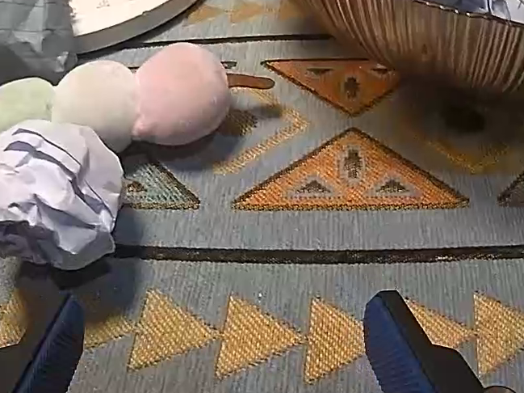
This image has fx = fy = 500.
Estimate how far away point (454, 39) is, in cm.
13.3
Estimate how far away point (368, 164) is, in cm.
18.7
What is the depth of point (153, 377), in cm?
14.3
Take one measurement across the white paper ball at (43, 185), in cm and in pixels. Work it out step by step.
Real span ≈ 4.7 cm
Edges: (32, 263), (53, 121)
Apparent span = sqrt((53 - 32)^2 + (263 - 121)^2) = 144 px
